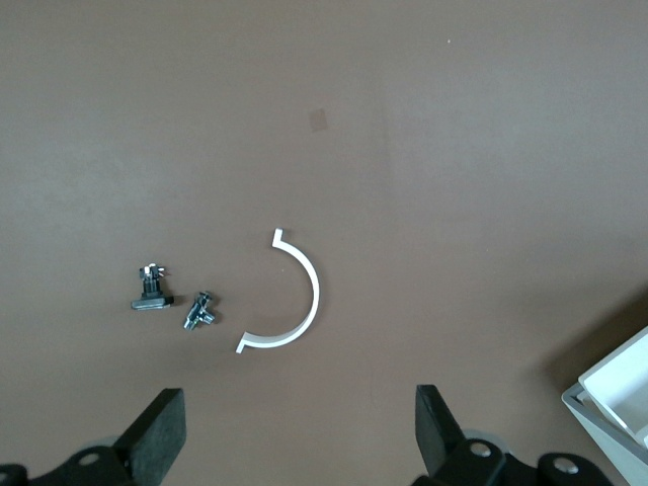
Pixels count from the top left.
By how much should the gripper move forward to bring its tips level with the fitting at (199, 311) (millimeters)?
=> roughly 407 mm
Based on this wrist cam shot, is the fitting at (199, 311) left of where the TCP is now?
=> yes
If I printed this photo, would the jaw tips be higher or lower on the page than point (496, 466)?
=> higher
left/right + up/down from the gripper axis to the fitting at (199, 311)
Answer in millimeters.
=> 177 mm to the left and 68 mm down
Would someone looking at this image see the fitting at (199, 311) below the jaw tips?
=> no
